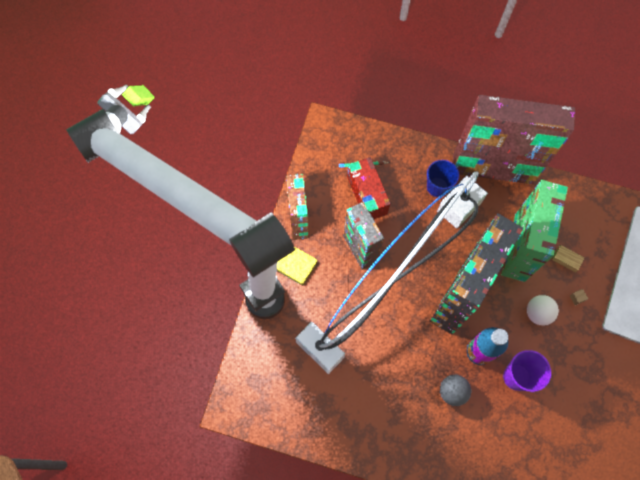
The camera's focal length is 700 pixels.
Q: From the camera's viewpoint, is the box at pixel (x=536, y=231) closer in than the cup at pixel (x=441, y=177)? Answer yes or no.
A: Yes
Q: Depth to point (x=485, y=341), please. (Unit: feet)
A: 4.7 feet
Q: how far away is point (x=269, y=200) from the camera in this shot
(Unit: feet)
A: 8.3 feet
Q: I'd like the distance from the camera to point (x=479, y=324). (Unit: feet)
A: 5.2 feet
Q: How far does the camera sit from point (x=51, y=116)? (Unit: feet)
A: 8.6 feet
